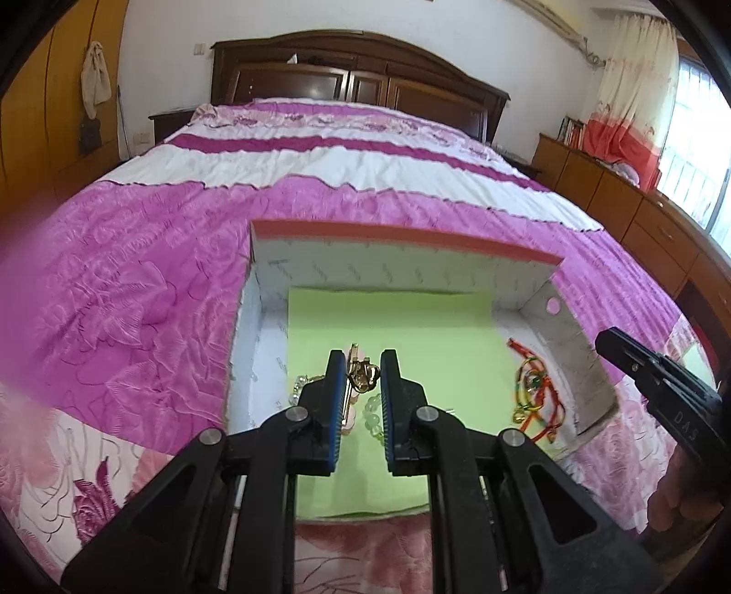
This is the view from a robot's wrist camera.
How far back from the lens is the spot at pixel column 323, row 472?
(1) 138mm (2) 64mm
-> 2
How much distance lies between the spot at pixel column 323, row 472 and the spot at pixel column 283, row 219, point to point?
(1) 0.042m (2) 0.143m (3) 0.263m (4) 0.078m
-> 2
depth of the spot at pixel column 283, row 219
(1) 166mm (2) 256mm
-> 1
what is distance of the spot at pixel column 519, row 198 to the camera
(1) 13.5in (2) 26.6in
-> 2
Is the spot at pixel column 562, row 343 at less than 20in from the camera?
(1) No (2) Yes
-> 2
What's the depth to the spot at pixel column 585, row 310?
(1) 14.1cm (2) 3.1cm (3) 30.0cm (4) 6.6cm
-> 3
